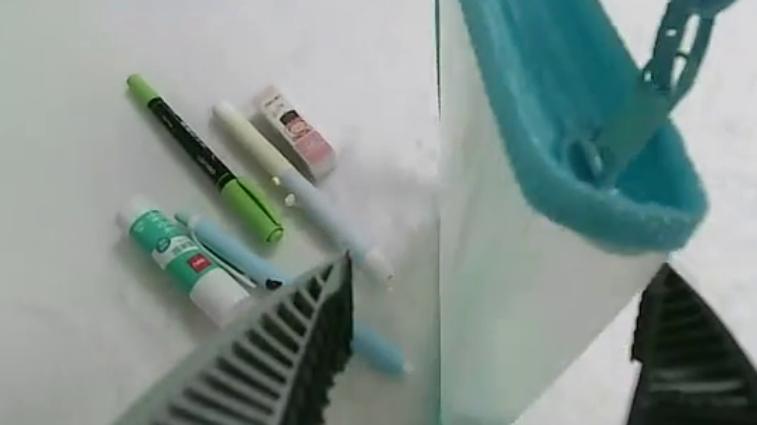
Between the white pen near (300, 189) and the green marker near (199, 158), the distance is 2.1 inches.
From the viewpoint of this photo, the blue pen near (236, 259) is 11.4 inches away.
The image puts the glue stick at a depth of 11.1 inches.
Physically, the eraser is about 2.1 inches in length.
